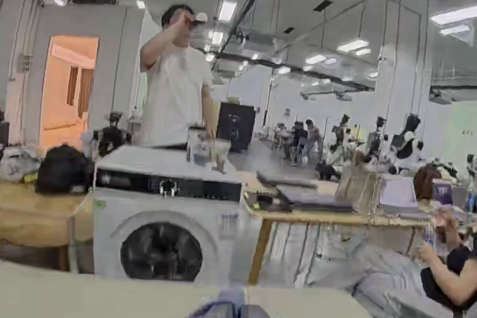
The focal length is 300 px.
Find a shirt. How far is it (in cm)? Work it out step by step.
Location: (174, 102)
Edge pixels: (147, 93), (201, 100)
Size in pixels = sqrt((201 - 147)^2 + (100 - 93)^2) = 54 px
Physical size: about 31.3 cm
Depth = focal length * physical size / size in pixels = 300 * 31.3 / 54 = 173.9 cm
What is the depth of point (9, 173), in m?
0.950
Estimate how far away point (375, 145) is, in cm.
464.4
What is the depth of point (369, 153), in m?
4.764
